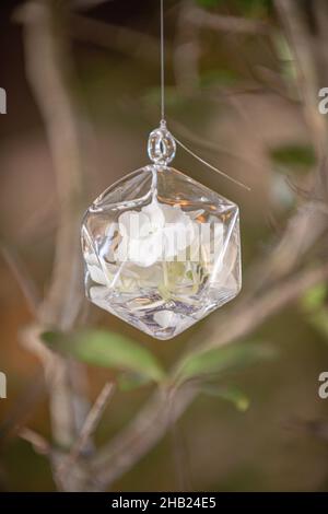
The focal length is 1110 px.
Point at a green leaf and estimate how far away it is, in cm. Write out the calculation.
Position in the image: (106, 351)
Edge pixels: (43, 334), (163, 371)
Span in pixels = √((163 − 43)² + (371 − 334)²) = 126 px
True span ≈ 6.6 cm
Distance from the camera = focal length × true span / span in pixels = 1110 × 6.6 / 126 = 58.1 cm
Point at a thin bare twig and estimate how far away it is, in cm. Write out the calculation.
Position in the image: (89, 427)
Edge pixels: (63, 474), (112, 383)
Span in pixels = √((112 − 63)² + (474 − 383)²) = 103 px
True span ≈ 5.4 cm
Distance from the camera = focal length × true span / span in pixels = 1110 × 5.4 / 103 = 58.2 cm
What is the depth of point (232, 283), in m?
0.47
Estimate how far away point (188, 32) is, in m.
0.70
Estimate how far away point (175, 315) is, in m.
0.46
